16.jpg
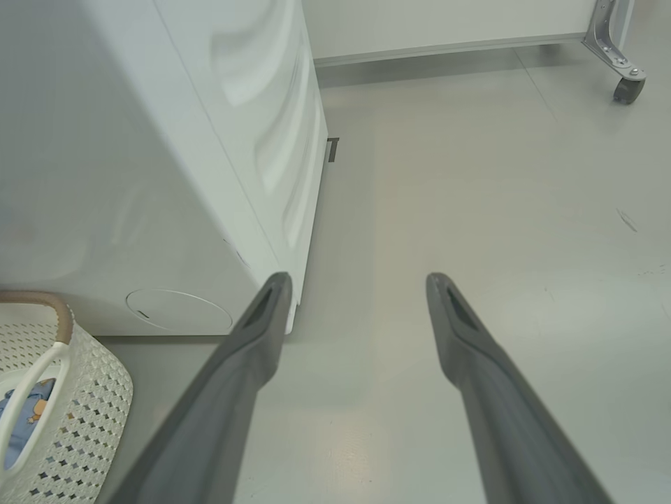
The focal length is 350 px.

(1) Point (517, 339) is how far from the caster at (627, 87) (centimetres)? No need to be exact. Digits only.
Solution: 65
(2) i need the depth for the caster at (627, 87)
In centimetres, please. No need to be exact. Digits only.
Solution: 69
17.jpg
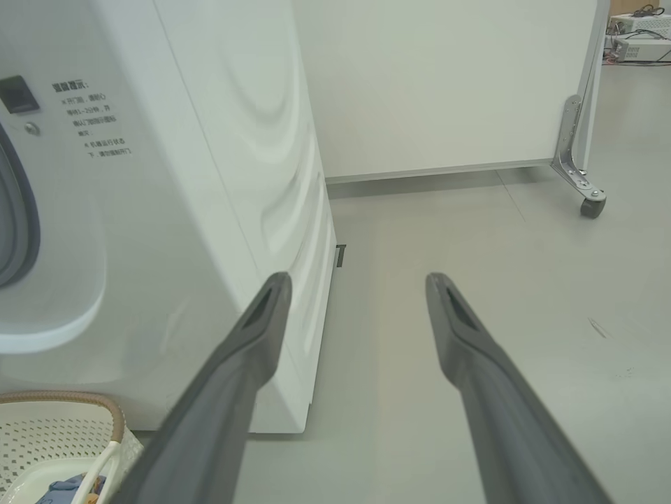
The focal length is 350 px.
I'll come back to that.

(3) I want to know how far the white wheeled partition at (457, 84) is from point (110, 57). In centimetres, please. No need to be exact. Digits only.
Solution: 86
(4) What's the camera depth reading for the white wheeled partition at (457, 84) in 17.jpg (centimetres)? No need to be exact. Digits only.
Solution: 88
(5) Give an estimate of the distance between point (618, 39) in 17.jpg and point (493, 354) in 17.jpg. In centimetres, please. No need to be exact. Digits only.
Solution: 383
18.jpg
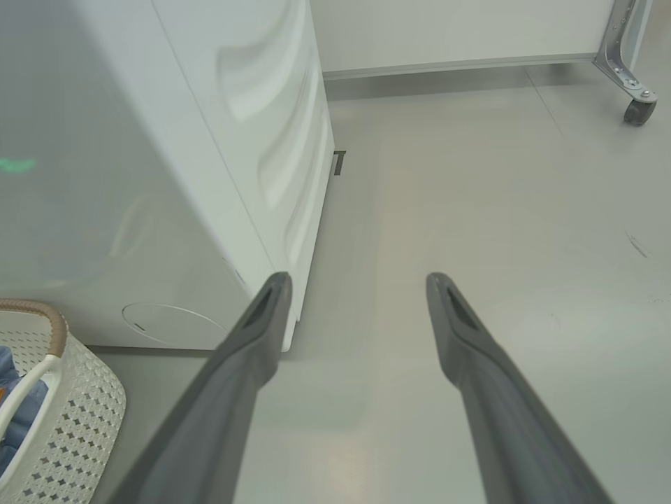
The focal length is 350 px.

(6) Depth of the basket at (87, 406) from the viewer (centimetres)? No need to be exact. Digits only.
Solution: 35
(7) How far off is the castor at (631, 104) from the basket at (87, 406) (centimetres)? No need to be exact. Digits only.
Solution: 105
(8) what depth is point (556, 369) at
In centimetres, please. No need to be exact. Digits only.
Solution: 38
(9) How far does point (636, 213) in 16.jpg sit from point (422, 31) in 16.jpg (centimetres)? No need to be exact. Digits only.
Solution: 62
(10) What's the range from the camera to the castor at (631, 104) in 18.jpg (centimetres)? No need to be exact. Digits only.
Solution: 70
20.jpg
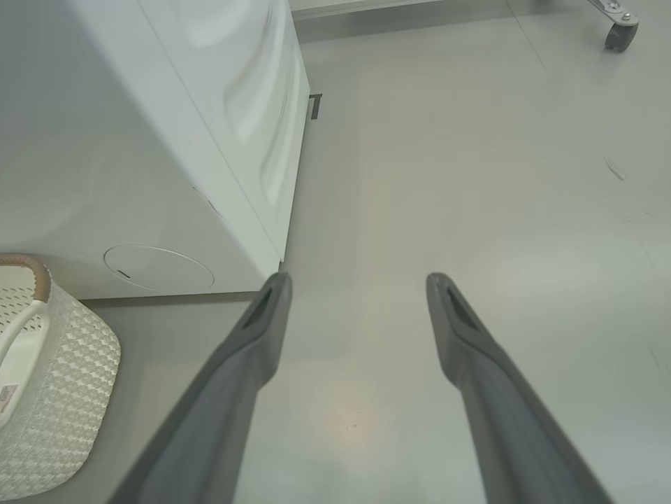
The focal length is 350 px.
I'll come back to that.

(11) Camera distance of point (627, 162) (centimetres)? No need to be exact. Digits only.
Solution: 50
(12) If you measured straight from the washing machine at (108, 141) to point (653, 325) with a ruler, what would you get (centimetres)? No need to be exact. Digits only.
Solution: 54
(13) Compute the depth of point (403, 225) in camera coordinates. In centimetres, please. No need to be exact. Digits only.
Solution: 51
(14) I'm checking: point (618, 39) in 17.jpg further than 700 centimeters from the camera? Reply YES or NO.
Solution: NO
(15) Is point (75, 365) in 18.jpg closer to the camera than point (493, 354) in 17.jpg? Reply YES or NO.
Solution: NO
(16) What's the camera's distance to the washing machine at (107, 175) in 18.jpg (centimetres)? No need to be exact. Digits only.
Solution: 22
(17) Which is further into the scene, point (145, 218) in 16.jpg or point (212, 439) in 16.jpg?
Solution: point (145, 218) in 16.jpg
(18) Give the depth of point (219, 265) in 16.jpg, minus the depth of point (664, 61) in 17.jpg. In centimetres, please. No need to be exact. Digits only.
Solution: -205
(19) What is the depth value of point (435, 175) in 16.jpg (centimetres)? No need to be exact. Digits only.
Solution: 65
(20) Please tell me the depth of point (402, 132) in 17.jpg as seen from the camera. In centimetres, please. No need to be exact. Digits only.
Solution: 96
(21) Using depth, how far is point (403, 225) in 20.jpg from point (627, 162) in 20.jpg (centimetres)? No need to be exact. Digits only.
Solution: 35
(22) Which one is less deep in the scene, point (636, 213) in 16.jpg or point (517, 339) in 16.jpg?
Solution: point (517, 339) in 16.jpg
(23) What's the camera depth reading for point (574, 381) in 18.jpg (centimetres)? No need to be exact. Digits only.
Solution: 37
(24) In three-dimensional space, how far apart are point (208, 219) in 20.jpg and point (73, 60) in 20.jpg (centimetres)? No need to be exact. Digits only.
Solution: 14
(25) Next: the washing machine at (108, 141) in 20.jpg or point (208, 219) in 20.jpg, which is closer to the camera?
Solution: washing machine at (108, 141) in 20.jpg
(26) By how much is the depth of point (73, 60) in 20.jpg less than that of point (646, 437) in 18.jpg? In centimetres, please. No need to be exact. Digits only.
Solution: 11
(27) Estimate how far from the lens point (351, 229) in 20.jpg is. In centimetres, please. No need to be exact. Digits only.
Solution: 52
